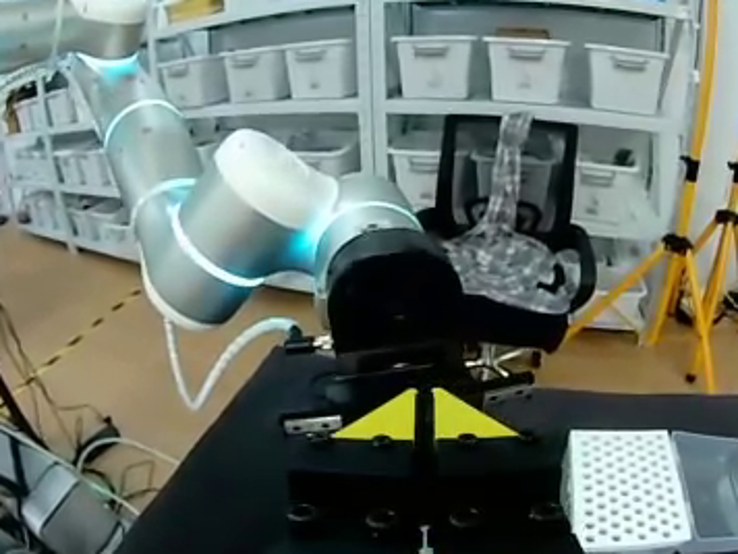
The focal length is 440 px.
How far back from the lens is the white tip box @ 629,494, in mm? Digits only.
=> 286
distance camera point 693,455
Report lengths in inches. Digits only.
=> 12.8
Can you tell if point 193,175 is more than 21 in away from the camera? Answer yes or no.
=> no
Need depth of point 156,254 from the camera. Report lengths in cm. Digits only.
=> 33.5
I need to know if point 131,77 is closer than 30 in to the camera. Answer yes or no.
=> yes
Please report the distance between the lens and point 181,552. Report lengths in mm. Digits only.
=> 334
